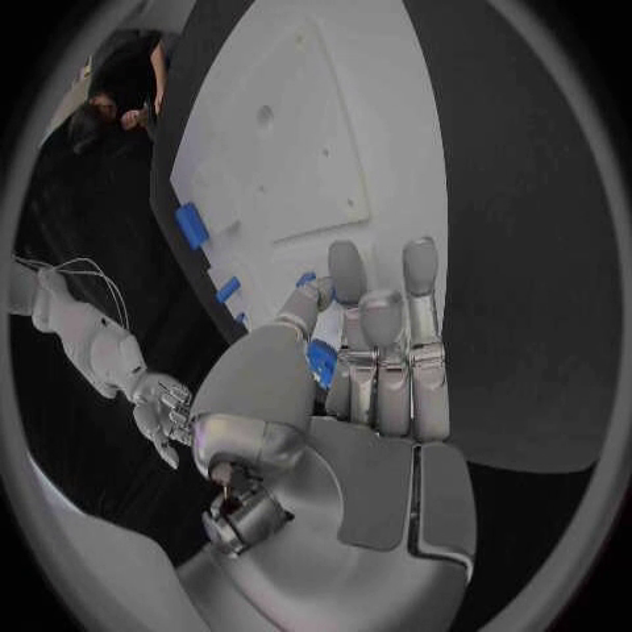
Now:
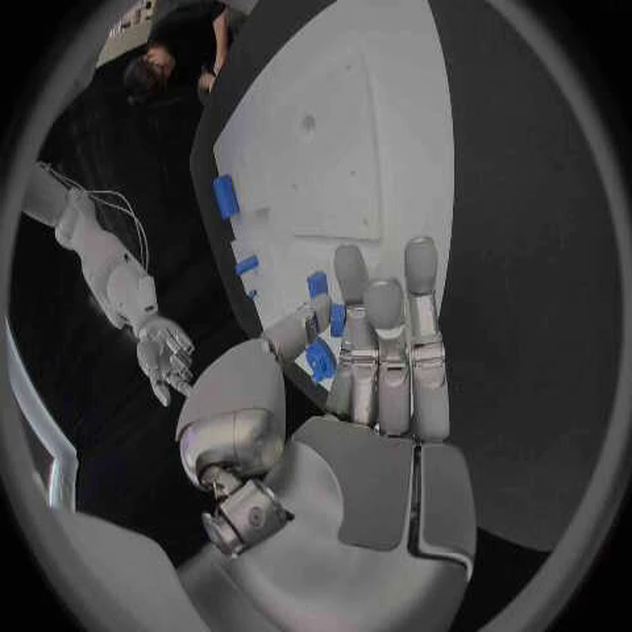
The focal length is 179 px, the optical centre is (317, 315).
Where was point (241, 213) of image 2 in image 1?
[211, 238]
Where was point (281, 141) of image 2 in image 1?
[239, 145]
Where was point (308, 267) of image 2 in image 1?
[295, 272]
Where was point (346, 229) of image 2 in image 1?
[330, 217]
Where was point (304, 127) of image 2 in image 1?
[261, 121]
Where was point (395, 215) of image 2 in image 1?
[381, 186]
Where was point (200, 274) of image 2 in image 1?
[184, 313]
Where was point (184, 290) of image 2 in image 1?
[171, 334]
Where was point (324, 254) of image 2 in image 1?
[310, 253]
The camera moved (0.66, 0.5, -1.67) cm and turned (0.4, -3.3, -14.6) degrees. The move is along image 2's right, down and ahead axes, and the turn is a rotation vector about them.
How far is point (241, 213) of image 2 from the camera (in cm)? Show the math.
In image 1: (211, 238)
Lens distortion: too large to triangulate
Depth ≈ 28.3 cm
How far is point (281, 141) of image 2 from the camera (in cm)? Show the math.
In image 1: (239, 145)
Lens distortion: too large to triangulate
Depth ≈ 14.7 cm
